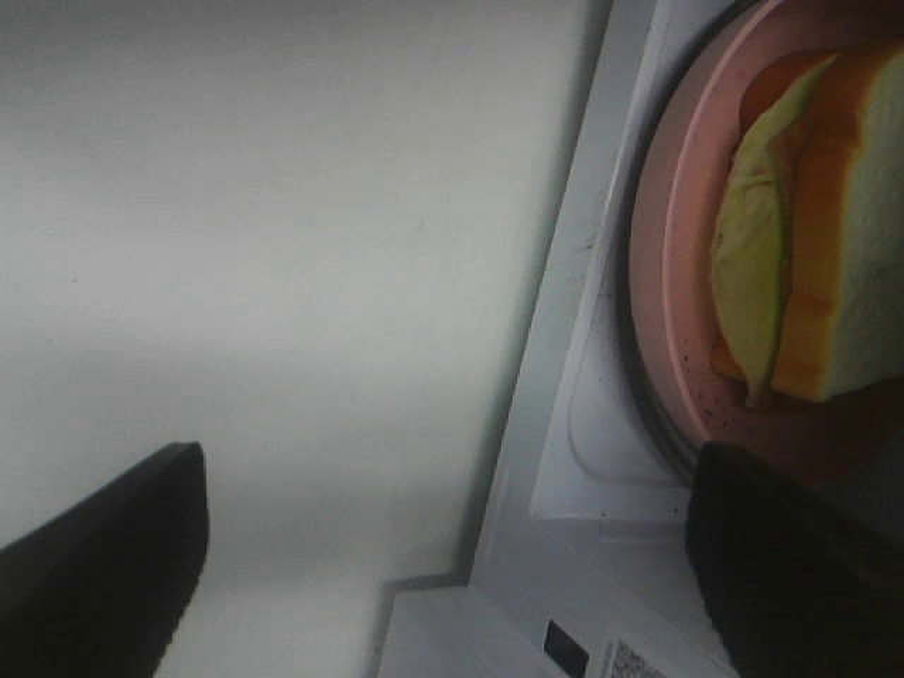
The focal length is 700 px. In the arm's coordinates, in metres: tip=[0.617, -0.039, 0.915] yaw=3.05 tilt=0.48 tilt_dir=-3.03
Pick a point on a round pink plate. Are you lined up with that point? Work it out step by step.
Round pink plate: pixel (817, 444)
Spot straight below the gripper: (240, 289)
Offset right in the picture: about 0.221 m
Offset up in the picture: about -0.071 m
Picture right, in the arm's axes = (cos(yaw), sin(yaw)) = (cos(3.05), sin(3.05)) = (-0.996, 0.091)
Picture up, in the arm's axes = (-sin(yaw), cos(yaw)) = (-0.091, -0.996)
Move = offset right * picture right + offset up * picture up = 0.221 * (-0.996, 0.091) + (-0.071) * (-0.091, -0.996) = (-0.214, 0.091) m
New position = tip + move = (0.617, -0.039) + (-0.214, 0.091) = (0.403, 0.052) m
Distance to move = sqrt((-0.214)^2 + 0.091^2) = 0.233 m
Lined up (within 0.02 m)? 0.233 >= 0.02, so no
